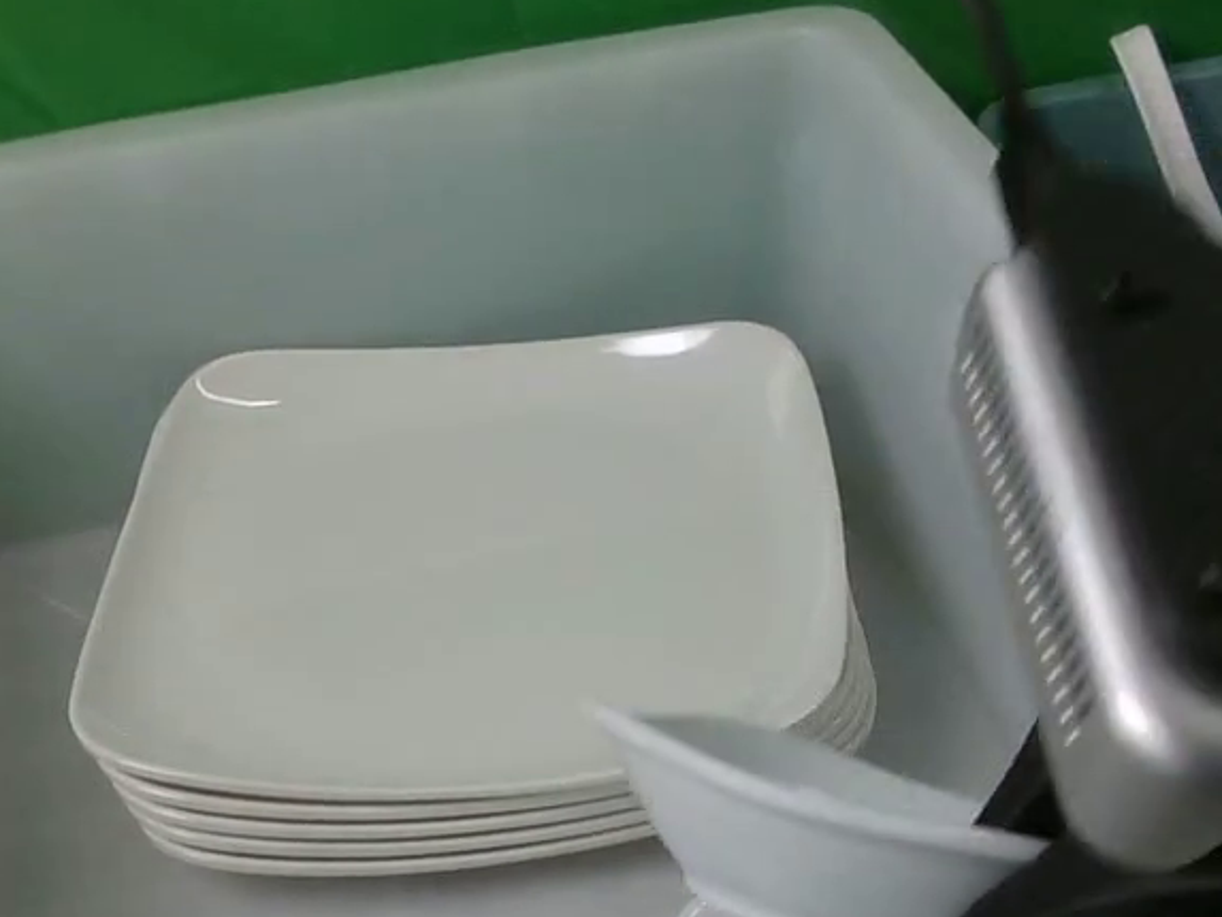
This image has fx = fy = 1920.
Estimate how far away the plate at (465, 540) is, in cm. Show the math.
Physical span ~ 24.7 cm
Edges: (104, 592), (843, 547)
Span in pixels = sqrt((843 - 104)**2 + (592 - 547)**2) = 740 px
Distance from the camera = focal length * physical span / span in pixels = 1920 * 24.7 / 740 = 64.1 cm
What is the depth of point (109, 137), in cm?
69.7
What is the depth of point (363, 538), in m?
0.671
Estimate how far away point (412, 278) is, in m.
0.724
